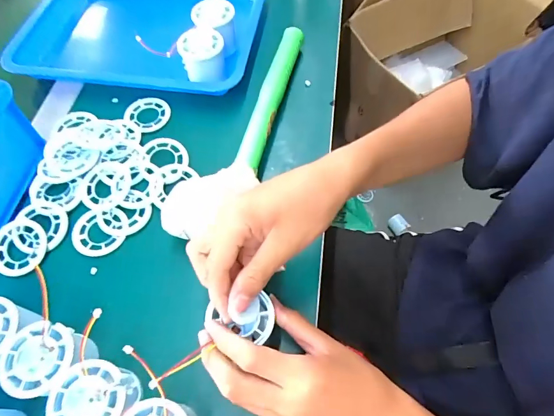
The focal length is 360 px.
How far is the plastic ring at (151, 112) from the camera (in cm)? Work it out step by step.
Endpoints: (123, 115), (170, 115)
Physical size ~ 6.1 cm
Size in pixels = 170 - 123 = 47 px
Depth = focal length * physical size / size in pixels = 360 * 6.1 / 47 = 46.7 cm
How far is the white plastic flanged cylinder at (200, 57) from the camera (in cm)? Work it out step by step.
Endpoints: (200, 27), (200, 82)
Physical size ~ 7.3 cm
Size in pixels = 82 - 27 = 55 px
Depth = focal length * physical size / size in pixels = 360 * 7.3 / 55 = 47.8 cm
